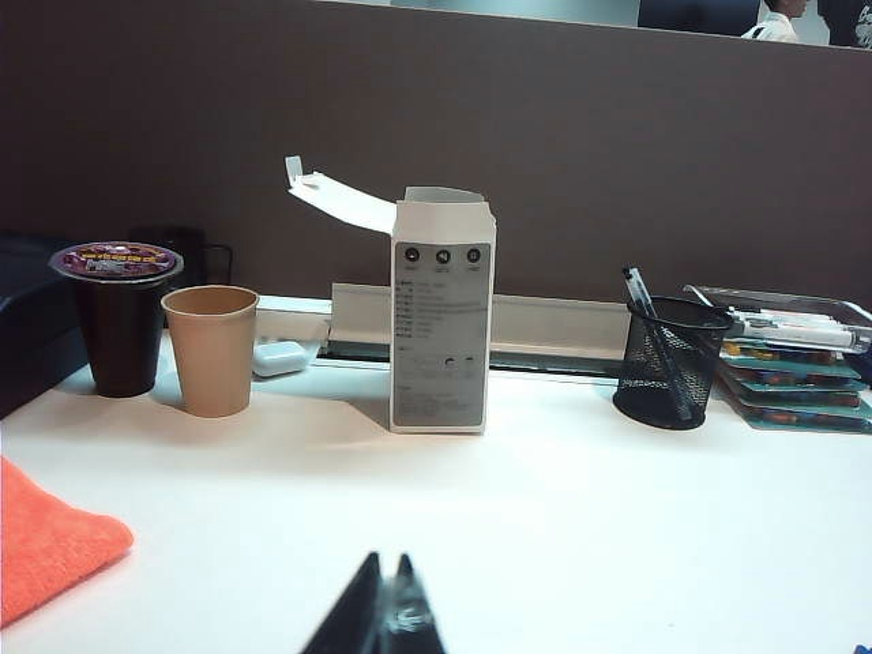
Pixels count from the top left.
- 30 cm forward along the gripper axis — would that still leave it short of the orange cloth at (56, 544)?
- no
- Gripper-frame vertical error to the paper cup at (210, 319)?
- Shift 14.5 cm down.
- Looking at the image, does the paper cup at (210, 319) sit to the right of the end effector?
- no
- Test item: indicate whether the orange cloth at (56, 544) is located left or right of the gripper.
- Looks like left.
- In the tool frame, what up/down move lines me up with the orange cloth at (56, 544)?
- Move the gripper 19.0 cm down.
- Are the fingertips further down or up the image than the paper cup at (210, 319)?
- The fingertips are further down in the image.
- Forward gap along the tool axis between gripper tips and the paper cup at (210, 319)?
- 35.3 cm along the approach axis.
